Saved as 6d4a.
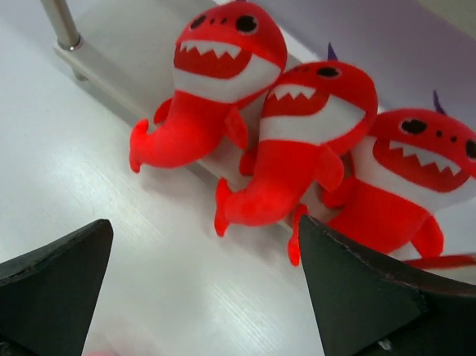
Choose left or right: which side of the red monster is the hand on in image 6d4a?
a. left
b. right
a.
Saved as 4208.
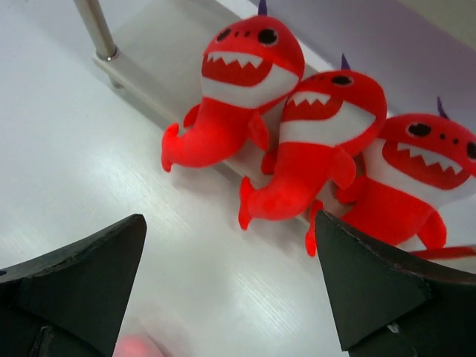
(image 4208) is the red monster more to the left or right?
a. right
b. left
a.
